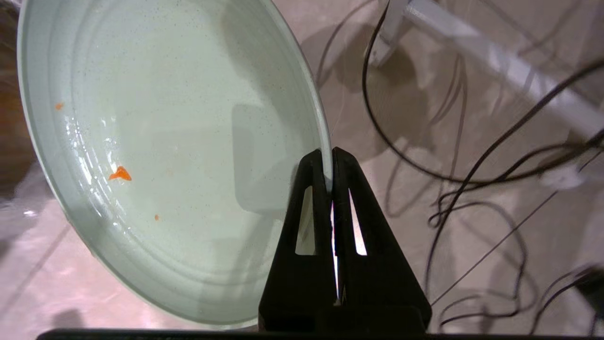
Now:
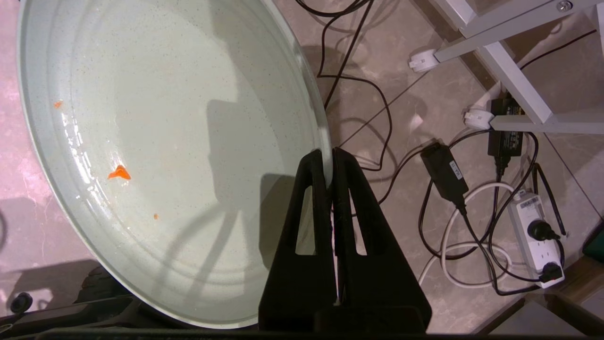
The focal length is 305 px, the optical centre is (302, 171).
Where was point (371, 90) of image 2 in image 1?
[488, 215]
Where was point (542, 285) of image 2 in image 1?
out of view
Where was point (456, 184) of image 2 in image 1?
out of view
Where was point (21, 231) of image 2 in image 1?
out of view
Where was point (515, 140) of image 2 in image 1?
out of view
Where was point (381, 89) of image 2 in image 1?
[501, 212]
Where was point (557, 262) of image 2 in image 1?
out of view
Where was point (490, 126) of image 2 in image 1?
out of view
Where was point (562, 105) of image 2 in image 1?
out of view
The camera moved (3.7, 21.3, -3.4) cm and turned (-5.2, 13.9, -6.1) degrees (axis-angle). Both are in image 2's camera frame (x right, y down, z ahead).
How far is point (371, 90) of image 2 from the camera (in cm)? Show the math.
In image 1: (488, 215)
Lens distortion: small
Corrected for the turn = (488, 215) rotated by (5.2, -13.9, 6.1) degrees = (393, 197)
Parallax in y = 197 - 90 = 107 px
Pixels from centre = 197 - 171 = 26 px
Depth = (focal length * move down - pixels from centre * move ahead) / parallax = (305 * 21.3 - 26 * (-3.4)) / 107 = (6496.5 - (-88.4)) / 107 = 6584.9 / 107 = 61.5 cm
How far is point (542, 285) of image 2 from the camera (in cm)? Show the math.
In image 1: out of view, so can't triangulate
Depth by eye ≈ 69.9 cm
